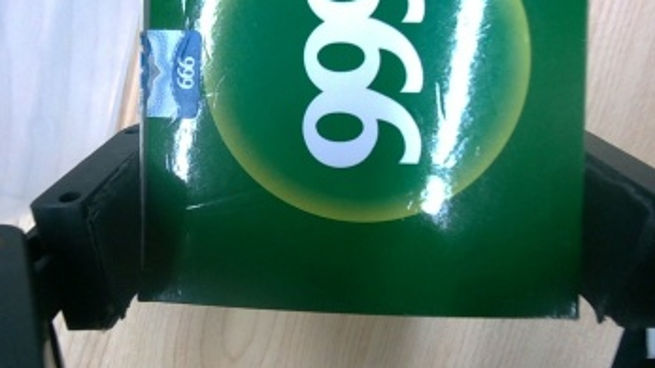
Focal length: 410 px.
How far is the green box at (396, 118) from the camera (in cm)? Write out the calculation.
Actual span ≈ 7.8 cm
Edge pixels: (143, 117), (581, 120)
Apparent span = sqrt((581 - 143)^2 + (120 - 117)^2) = 438 px
Depth = focal length * actual span / apparent span = 410 * 7.8 / 438 = 7.3 cm
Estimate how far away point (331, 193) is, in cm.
7.3
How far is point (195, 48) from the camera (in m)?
0.074
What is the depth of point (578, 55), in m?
0.070
